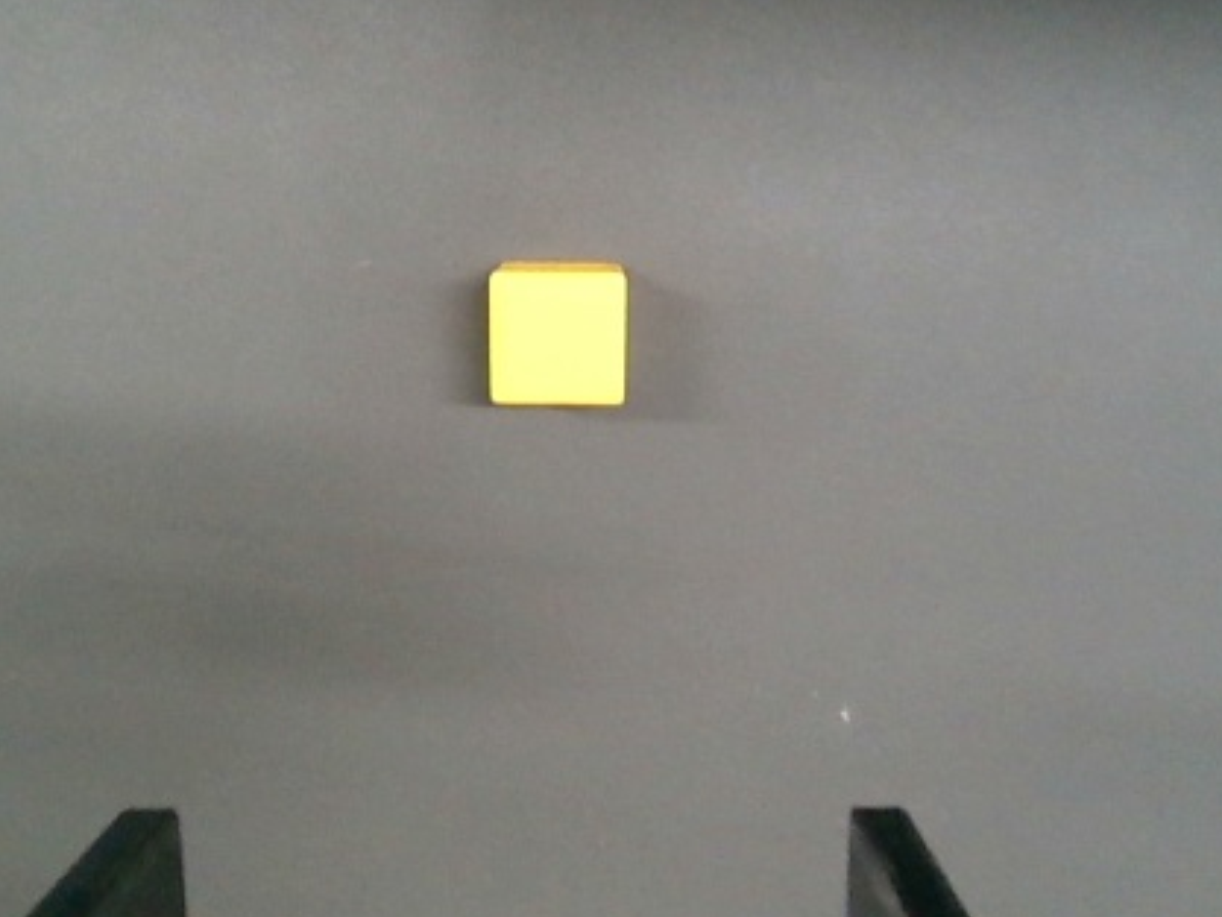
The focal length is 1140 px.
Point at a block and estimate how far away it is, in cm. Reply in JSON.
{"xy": [558, 335], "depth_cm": 42.5}
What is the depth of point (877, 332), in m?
0.470
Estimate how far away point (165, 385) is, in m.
0.477
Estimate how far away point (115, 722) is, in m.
0.510
